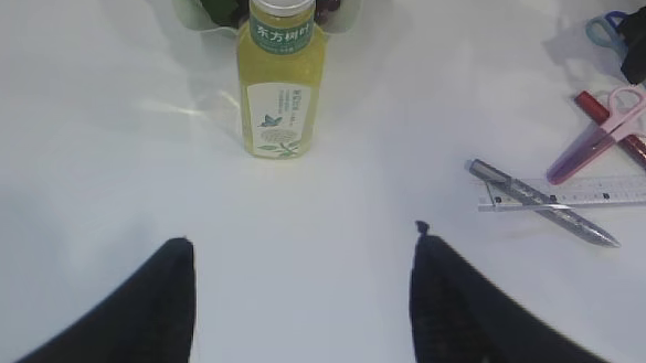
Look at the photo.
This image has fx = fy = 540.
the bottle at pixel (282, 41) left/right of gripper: left
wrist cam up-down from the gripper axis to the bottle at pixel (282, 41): up: 0.005 meters
